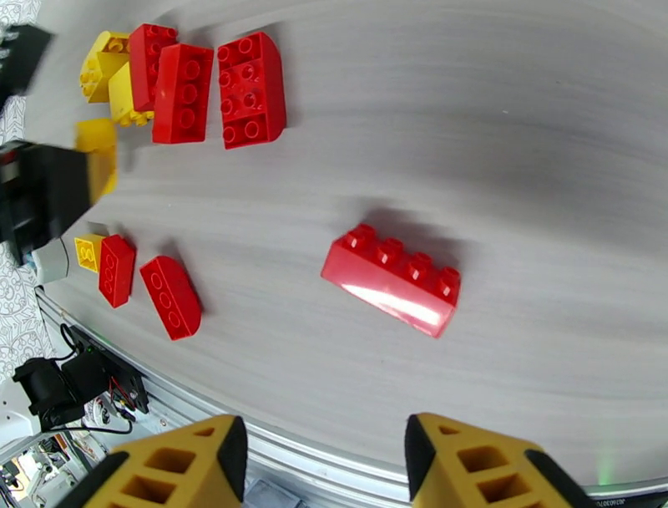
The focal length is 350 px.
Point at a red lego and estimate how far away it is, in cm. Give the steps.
Location: (400, 282)
Edge pixels: (332, 246), (455, 308)
Span in pixels = sqrt((455 - 332)^2 + (308 - 246)^2) = 138 px
Physical span ≈ 6.1 cm
Depth = focal length * physical span / span in pixels = 350 * 6.1 / 138 = 15.5 cm
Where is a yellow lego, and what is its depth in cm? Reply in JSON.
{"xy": [88, 244], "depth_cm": 28.9}
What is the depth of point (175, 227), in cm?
24.7
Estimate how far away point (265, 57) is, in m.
0.160
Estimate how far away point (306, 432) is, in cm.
25.2
